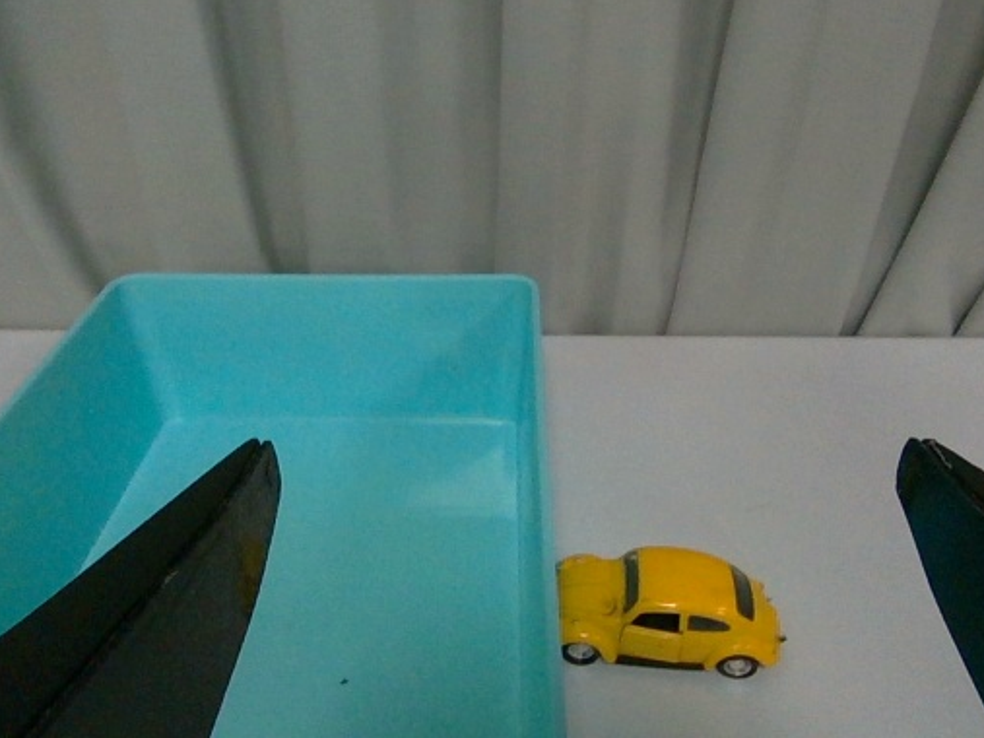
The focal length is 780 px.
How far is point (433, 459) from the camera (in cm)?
46.2
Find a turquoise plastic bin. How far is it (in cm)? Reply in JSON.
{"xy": [424, 364], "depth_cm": 47.1}
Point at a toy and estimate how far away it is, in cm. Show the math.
Position in the image: (660, 606)
Opposite edges: (665, 664), (675, 548)
Size in the image = √((675 - 665)² + (664 - 548)²) = 116 px
True size ≈ 5.0 cm
Depth = focal length × true size / size in the image = 780 × 5.0 / 116 = 33.6 cm
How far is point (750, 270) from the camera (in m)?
0.541
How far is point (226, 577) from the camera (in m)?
0.085
